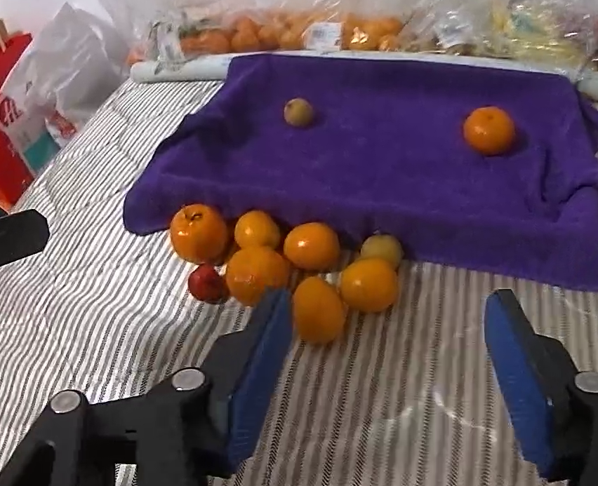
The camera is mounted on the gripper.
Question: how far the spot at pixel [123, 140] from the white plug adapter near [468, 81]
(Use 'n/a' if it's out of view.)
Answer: n/a

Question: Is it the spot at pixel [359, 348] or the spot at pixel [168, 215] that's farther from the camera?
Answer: The spot at pixel [168, 215].

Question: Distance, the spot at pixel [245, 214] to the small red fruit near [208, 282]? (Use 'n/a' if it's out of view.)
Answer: 57 mm.

